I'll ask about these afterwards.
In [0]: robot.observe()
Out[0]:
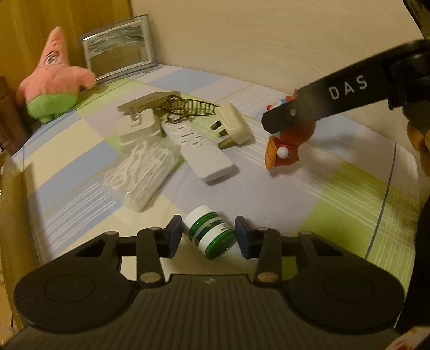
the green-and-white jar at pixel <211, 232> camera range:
13 cm.
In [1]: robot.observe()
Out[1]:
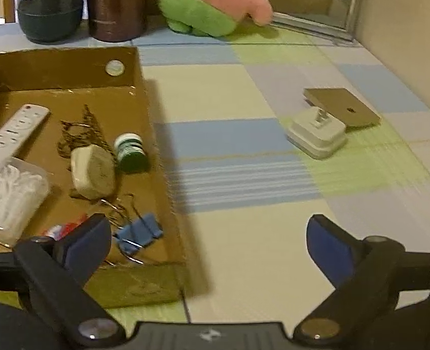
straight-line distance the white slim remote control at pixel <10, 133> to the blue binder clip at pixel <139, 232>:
20 cm.
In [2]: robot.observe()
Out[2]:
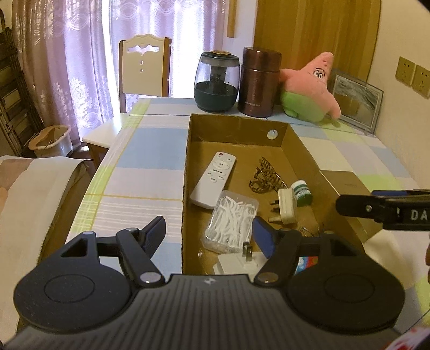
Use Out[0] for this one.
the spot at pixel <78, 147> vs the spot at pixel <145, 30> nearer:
The spot at pixel <78, 147>.
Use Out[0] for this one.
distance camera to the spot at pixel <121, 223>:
18 cm.
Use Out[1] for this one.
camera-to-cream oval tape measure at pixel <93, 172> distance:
35 cm.
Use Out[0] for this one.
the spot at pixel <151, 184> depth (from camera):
20 cm.
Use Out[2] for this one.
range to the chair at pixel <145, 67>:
104 cm.
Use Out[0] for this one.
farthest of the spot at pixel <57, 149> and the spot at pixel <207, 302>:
The spot at pixel <57, 149>.
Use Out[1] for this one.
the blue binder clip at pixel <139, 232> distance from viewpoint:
33 cm.
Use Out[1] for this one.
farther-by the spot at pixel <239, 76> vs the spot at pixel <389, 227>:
19 cm.
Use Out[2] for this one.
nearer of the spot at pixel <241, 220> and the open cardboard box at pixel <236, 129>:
The spot at pixel <241, 220>.
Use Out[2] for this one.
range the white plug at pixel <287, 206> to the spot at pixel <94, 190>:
30 cm.
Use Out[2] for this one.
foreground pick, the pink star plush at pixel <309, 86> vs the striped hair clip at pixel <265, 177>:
The striped hair clip.
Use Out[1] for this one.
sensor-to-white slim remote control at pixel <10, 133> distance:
39 cm.
